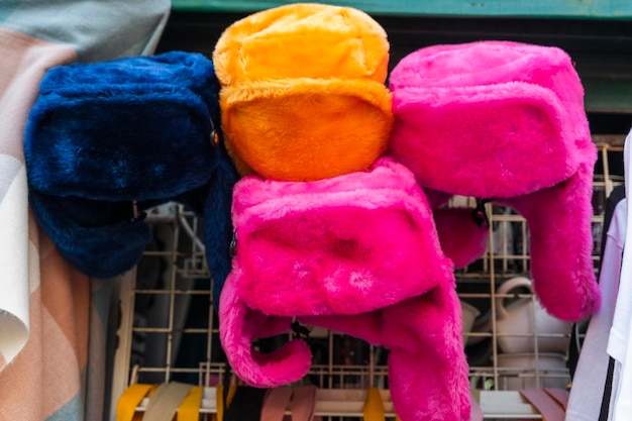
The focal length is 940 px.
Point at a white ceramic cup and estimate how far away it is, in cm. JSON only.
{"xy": [527, 323], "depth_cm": 131.0}
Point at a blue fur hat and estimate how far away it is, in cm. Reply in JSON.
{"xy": [127, 156], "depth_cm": 105.8}
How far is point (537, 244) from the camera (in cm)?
111.8
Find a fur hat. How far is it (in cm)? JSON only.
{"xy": [506, 150], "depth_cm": 103.4}
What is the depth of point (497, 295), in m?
1.307
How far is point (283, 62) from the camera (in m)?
1.026
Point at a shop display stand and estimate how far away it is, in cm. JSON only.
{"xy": [340, 361], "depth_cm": 132.4}
